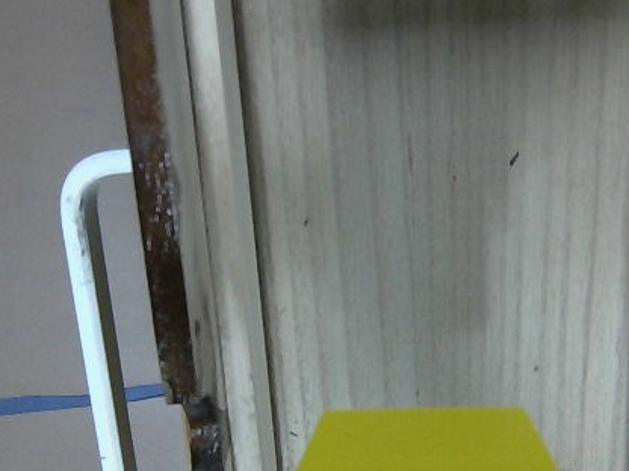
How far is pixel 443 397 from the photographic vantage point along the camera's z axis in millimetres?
264

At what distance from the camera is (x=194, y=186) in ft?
0.644

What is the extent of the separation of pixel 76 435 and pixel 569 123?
31.1 centimetres

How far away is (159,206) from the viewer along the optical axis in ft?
0.580

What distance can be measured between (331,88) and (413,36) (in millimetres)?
32

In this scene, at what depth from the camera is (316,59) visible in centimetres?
23.6

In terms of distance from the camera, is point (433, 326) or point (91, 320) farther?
point (433, 326)

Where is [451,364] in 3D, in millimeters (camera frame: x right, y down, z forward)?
(52, 49, 261)

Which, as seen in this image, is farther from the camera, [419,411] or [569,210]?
[569,210]

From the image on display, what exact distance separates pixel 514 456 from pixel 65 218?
0.149 metres

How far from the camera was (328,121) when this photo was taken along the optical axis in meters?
0.241

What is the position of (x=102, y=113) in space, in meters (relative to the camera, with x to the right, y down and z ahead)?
(-0.105, -0.060, 0.360)

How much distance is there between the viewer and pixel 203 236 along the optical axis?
0.674 ft

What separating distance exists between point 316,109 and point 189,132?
0.058 metres

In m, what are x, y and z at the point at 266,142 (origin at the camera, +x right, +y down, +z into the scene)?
(-0.016, -0.032, 0.242)

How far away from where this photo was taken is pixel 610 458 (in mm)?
270

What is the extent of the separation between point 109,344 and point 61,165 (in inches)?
6.40

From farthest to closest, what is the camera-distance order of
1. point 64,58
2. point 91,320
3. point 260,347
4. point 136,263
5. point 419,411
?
point 136,263
point 64,58
point 260,347
point 91,320
point 419,411

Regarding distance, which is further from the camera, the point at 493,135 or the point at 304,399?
the point at 304,399

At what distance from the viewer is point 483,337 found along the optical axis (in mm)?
259

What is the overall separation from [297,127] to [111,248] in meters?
0.172

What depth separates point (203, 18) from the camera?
198 millimetres

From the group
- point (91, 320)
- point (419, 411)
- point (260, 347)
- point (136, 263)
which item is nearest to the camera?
point (419, 411)
